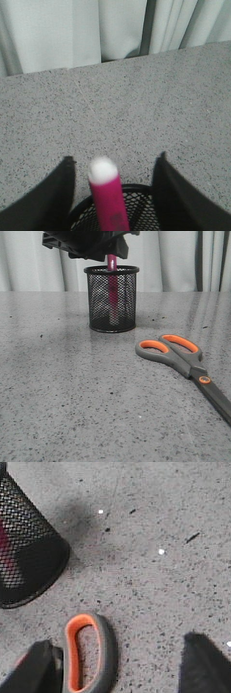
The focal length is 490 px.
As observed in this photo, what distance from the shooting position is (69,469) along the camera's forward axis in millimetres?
542

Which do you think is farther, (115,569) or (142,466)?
(142,466)

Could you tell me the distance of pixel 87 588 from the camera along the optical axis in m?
0.378

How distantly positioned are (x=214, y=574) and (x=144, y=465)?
18.1 cm

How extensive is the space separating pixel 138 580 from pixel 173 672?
88mm

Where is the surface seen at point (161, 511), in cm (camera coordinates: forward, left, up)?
(39.4, -3.7, 5.3)

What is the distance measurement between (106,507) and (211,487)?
0.343 feet

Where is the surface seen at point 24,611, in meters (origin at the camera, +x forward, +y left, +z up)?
(0.401, 0.073, -0.027)

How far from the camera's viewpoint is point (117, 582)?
0.363 m

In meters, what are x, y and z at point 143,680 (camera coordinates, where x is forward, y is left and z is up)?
(0.291, -0.016, -0.059)

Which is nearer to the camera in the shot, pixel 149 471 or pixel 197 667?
pixel 197 667

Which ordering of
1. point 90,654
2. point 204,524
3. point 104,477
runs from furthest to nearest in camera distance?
point 104,477
point 204,524
point 90,654

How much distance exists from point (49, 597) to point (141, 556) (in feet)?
0.271

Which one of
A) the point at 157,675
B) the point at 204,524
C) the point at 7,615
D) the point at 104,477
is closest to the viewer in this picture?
the point at 157,675

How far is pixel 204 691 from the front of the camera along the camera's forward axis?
0.099m

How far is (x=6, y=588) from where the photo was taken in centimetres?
40.9

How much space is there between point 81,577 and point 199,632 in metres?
0.130

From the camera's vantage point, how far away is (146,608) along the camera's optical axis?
32.9 cm

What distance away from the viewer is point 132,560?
1.220 feet

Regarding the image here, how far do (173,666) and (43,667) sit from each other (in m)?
0.192

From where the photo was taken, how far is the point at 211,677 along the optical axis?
9.3 cm

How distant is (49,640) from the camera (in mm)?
360

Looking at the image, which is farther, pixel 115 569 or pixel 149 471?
pixel 149 471
